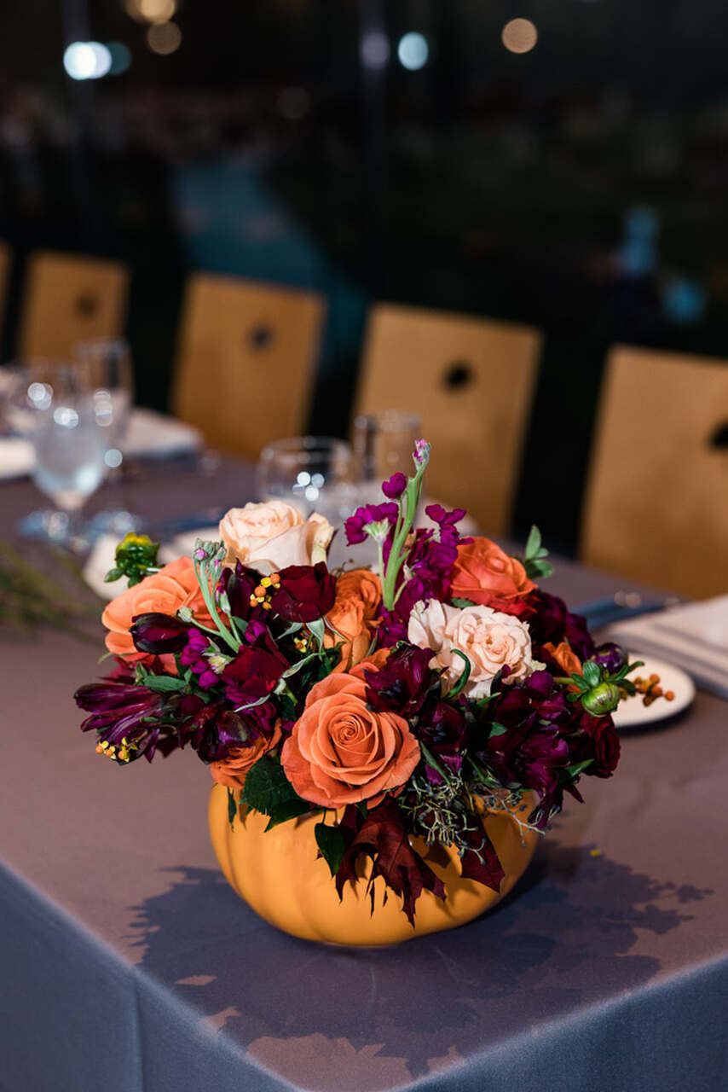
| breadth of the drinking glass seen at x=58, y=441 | 9 centimeters. |
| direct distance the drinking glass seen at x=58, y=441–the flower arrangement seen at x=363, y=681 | 95 centimeters. |
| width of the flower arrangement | 31 centimeters. |
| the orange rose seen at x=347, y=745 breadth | 8 centimeters. |
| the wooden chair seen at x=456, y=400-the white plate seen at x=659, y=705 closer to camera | The white plate. |
